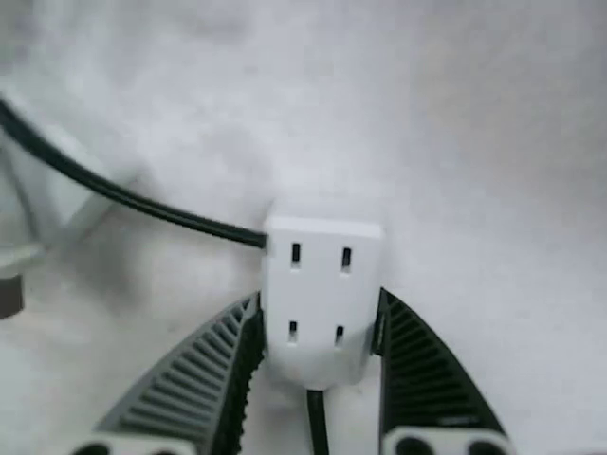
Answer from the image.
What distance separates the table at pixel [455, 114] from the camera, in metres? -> 0.10 m
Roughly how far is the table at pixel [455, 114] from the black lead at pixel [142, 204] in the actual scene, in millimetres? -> 80 mm
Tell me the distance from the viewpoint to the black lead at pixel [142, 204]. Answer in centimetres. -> 11 cm
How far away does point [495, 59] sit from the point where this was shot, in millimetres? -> 99 mm
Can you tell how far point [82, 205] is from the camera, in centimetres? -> 11 cm
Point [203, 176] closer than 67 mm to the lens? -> no
